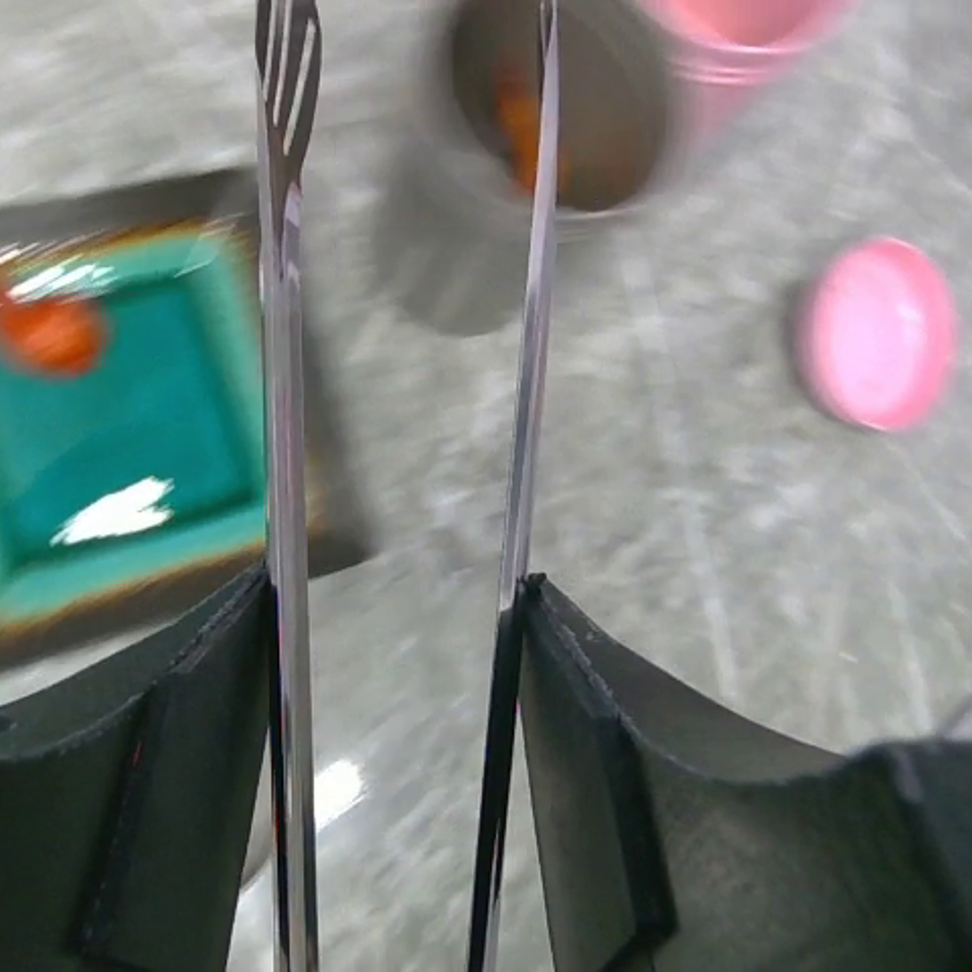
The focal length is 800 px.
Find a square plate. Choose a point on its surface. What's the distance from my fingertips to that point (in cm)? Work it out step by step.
Where the fingertips would meet: at (399, 585), depth ≈ 14.9 cm
Square plate: at (71, 511), depth ≈ 37.4 cm
Forward = object depth - fingertip depth = 37.4 - 14.9 = 22.5 cm
Right of the fingertips ≈ -16.4 cm
Down from the fingertips ≈ -0.8 cm
Total distance = sqrt(forward^2 + right^2 + down^2) = sqrt(22.5^2 + (-16.4)^2 + (-0.8)^2) = 27.9 cm
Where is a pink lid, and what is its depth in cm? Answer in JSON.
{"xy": [881, 329], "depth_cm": 48.7}
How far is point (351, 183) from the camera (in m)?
0.429
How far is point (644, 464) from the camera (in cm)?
45.4
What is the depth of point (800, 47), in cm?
32.1
